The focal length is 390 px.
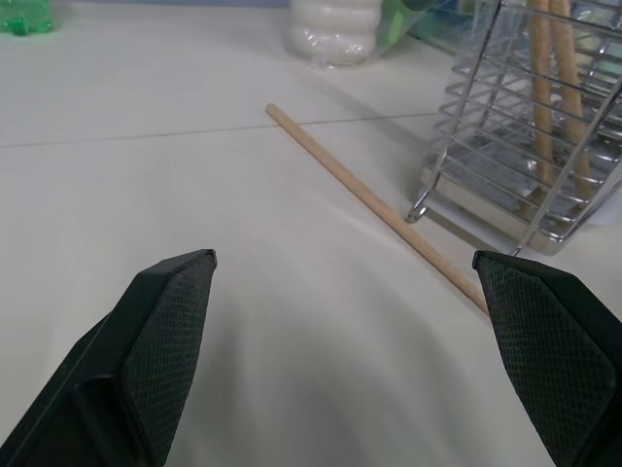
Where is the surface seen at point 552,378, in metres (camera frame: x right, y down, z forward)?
(0.045, 0.027, 0.071)

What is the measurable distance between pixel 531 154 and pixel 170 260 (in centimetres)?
15.7

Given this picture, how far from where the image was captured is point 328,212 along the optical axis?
219 millimetres

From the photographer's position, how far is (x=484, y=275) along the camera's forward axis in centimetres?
9.8

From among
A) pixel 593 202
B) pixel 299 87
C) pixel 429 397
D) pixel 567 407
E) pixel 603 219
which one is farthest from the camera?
pixel 299 87

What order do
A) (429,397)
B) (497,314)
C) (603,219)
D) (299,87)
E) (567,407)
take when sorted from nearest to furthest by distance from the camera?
(567,407) < (497,314) < (429,397) < (603,219) < (299,87)

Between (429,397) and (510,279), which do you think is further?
(429,397)

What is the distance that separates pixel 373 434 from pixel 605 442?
0.254 feet

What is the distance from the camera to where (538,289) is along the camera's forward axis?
0.246 ft

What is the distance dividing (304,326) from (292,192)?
3.90 inches

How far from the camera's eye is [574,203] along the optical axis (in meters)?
0.176

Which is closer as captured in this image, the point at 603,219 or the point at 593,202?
the point at 593,202

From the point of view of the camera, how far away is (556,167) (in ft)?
0.535

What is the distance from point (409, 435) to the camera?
125 millimetres

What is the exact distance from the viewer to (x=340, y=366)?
0.142m

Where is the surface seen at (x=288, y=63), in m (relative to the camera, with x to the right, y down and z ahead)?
(-0.025, -0.185, 0.411)

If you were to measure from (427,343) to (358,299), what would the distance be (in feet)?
0.112

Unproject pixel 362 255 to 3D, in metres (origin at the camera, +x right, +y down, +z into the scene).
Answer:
(0.026, 0.010, 0.194)

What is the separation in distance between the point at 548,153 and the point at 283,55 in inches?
13.36

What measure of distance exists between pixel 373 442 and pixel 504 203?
12.9 cm

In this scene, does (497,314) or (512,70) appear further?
(512,70)

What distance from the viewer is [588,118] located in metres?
0.147

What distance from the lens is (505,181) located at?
18.7 centimetres
